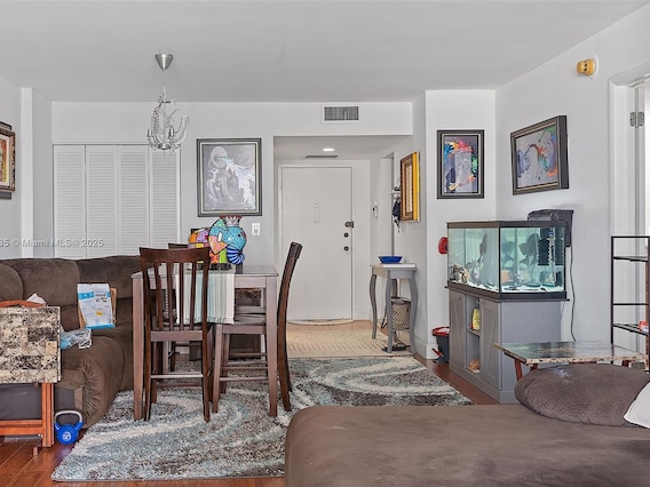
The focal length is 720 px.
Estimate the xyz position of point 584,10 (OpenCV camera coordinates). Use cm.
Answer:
(144, -129, 400)

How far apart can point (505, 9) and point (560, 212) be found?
1.47 meters

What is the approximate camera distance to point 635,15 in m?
4.03

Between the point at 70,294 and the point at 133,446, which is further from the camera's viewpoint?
the point at 70,294

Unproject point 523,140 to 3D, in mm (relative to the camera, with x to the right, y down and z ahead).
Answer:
(1538, -802, 5583)

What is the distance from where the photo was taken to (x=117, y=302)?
545 centimetres

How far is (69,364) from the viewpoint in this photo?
13.0 ft

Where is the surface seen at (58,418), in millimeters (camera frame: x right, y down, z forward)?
(-1441, 952, 3896)

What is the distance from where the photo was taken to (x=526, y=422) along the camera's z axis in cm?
242

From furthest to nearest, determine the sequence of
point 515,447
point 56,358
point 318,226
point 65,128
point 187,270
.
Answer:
1. point 318,226
2. point 65,128
3. point 187,270
4. point 56,358
5. point 515,447

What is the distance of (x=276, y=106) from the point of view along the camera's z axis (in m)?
6.72

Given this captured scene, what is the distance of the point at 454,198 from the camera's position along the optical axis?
6336 millimetres

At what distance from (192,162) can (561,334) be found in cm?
362

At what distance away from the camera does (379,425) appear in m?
2.35

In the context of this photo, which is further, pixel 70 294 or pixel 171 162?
pixel 171 162

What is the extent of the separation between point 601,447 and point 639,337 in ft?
7.62

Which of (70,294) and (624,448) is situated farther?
(70,294)

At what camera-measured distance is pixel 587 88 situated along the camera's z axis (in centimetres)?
460

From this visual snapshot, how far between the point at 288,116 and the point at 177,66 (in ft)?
5.49

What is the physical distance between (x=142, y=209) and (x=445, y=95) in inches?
116

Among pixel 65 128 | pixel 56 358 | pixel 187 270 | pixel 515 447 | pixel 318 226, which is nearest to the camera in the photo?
pixel 515 447

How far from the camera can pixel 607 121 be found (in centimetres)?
435

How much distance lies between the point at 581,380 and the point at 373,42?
2791 millimetres
